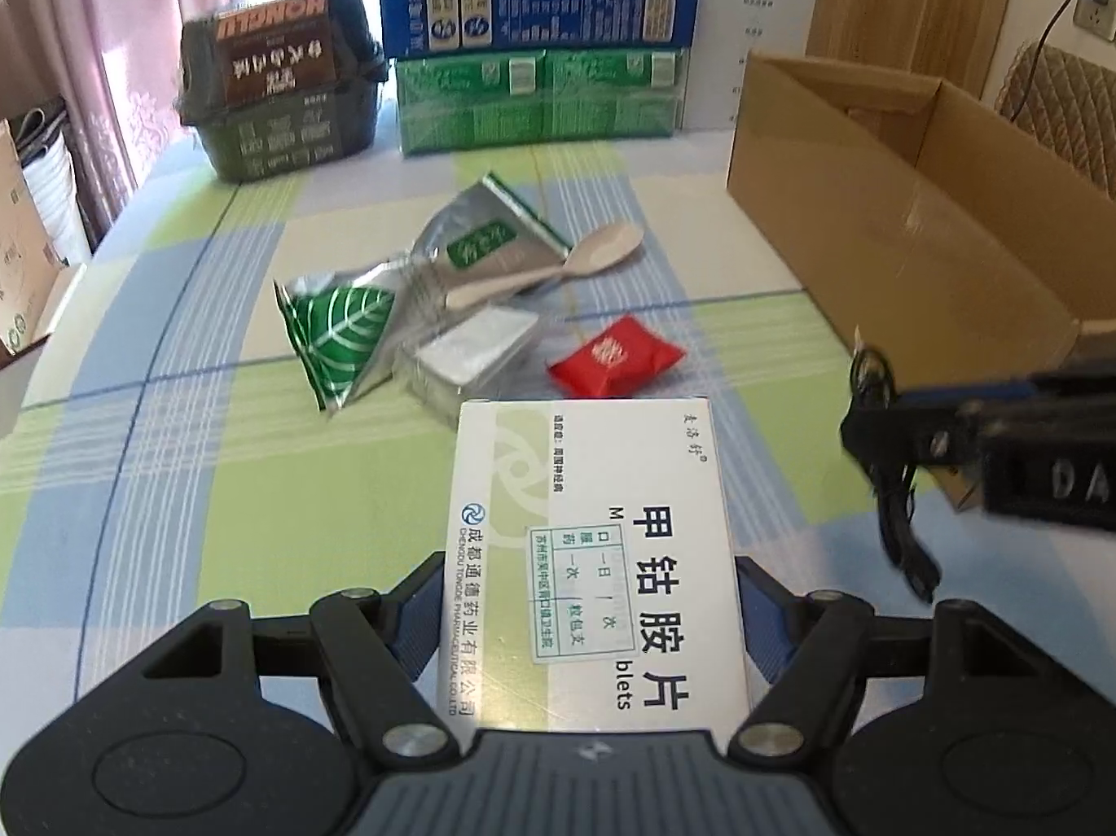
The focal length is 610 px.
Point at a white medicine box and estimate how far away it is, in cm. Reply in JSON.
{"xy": [599, 552], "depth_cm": 13.8}
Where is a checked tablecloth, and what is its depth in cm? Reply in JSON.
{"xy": [199, 405], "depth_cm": 30.8}
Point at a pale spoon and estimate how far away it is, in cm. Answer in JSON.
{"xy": [573, 266], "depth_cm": 39.3}
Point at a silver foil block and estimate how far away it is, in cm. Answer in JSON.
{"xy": [476, 356], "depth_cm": 29.8}
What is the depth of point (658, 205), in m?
0.46
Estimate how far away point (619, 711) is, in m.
0.12
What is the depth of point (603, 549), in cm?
13.8
